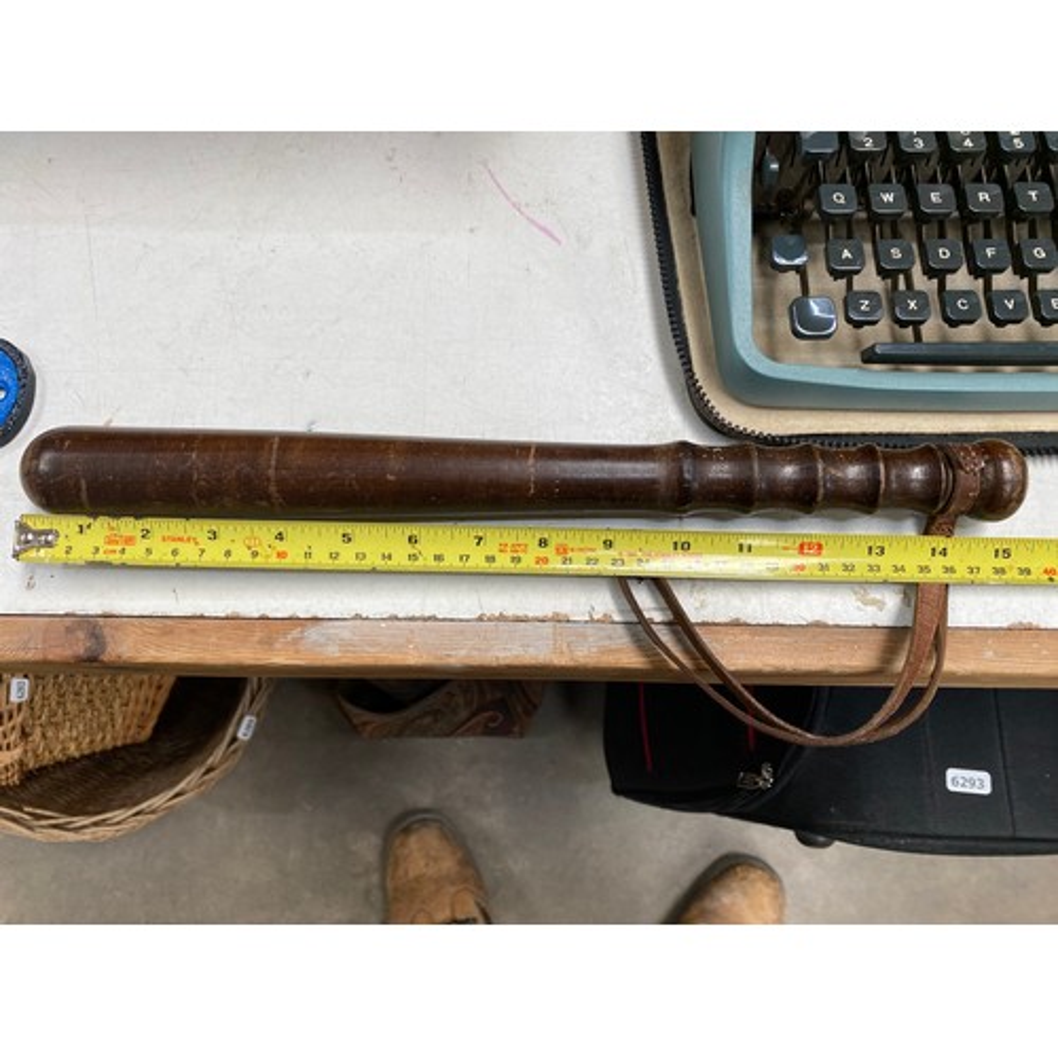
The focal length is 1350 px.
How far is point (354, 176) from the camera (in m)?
0.60
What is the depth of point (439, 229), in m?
0.59
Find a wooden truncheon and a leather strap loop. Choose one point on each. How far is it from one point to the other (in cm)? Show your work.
Wooden truncheon: pixel (496, 479), depth ≈ 52.3 cm
Leather strap loop: pixel (910, 669), depth ≈ 51.8 cm
Offset in the image plane ≈ 17.5 cm
Depth offset = 52.3 - 51.8 = 0.5 cm
Total distance = √(offset in the image plane² + depth offset²) = √(17.5² + 0.5²) = 17.5 cm
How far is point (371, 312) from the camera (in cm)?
57.5
